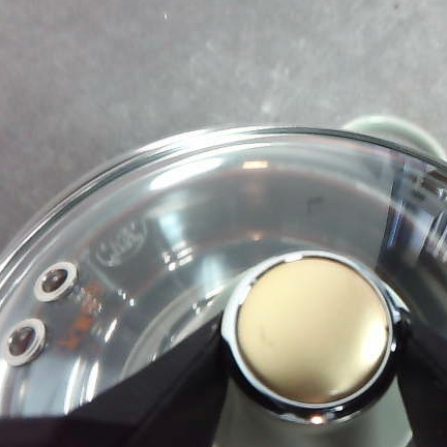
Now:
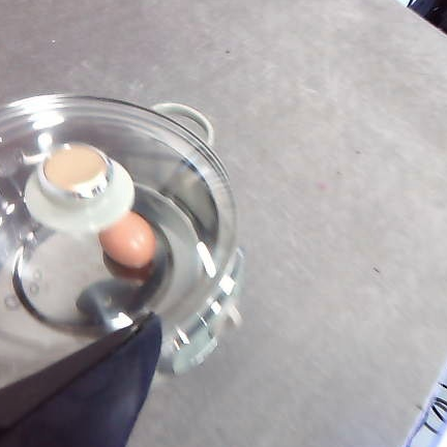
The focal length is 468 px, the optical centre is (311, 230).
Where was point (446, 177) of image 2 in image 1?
out of view
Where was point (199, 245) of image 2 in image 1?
hidden
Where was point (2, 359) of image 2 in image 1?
out of view
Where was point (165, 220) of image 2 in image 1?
hidden
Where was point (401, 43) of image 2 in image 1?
out of view
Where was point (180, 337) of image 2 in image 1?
out of view
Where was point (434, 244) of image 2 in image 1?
out of view
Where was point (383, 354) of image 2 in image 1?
out of view
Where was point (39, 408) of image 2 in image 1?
on the gripper
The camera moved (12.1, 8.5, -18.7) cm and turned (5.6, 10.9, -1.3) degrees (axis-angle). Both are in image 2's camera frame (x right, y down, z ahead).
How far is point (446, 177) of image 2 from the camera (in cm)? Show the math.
In image 1: out of view, so can't triangulate
Depth ~ 68.5 cm
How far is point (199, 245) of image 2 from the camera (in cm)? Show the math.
In image 1: hidden, so can't triangulate
Depth ~ 45.6 cm
